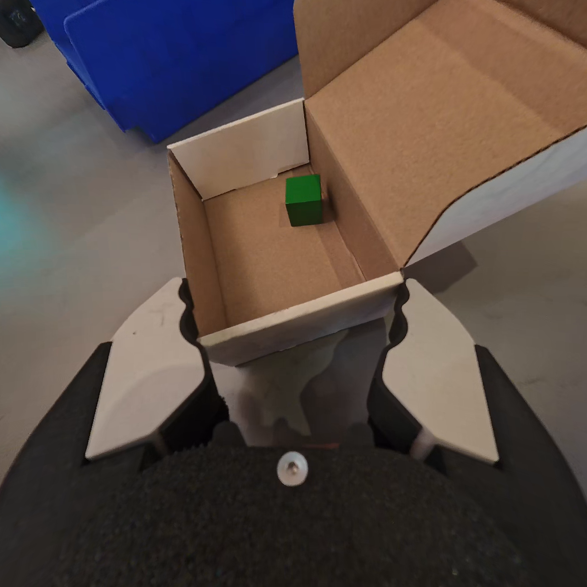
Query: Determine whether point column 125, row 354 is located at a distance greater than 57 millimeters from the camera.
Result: yes
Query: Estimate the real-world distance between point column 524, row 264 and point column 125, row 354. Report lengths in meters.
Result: Roughly 0.217 meters.
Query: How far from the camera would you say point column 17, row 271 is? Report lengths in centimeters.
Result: Around 23.3 centimeters.
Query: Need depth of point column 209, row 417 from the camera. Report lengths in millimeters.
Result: It's 74 millimeters away.
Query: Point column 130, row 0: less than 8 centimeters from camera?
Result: no
